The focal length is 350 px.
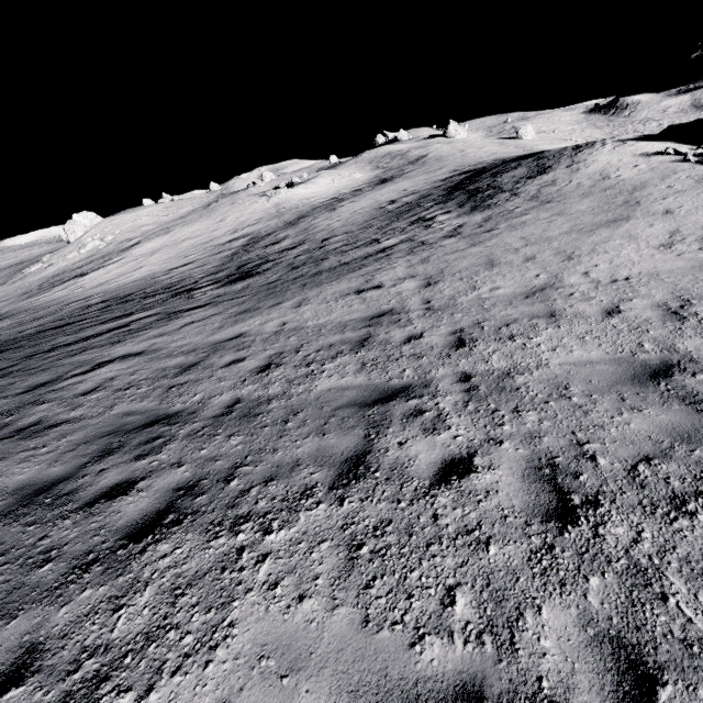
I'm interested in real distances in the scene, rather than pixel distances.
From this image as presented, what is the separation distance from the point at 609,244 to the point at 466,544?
36.5ft

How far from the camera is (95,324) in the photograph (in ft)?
49.1

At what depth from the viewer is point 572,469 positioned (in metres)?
3.76

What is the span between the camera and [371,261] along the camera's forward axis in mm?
14430

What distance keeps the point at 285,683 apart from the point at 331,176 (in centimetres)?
4770

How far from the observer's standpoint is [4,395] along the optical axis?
8.60 m

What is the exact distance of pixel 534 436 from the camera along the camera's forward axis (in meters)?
4.34

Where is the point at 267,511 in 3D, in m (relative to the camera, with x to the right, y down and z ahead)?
(-0.87, 1.65, 3.64)

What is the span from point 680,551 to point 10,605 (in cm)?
556

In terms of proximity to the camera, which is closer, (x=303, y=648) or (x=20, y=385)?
(x=303, y=648)

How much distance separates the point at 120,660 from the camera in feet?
8.16

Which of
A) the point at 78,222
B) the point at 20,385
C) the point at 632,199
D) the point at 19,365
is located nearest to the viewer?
the point at 20,385

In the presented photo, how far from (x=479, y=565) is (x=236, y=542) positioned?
85.9 inches

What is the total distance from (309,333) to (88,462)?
5.28 m

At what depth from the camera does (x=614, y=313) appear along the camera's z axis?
7.26 metres

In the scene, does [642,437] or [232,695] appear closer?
[232,695]

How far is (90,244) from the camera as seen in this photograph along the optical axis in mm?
40750

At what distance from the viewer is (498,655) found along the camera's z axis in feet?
7.62

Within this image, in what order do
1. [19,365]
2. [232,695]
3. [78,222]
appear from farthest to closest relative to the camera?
[78,222] > [19,365] > [232,695]

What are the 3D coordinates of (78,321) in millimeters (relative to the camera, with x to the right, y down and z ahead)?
(-13104, -1450, 16875)

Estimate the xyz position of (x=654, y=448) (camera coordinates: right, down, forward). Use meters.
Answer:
(3.34, 1.07, 3.88)

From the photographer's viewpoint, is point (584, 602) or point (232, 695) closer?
point (232, 695)

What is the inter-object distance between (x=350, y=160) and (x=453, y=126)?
20.0 metres
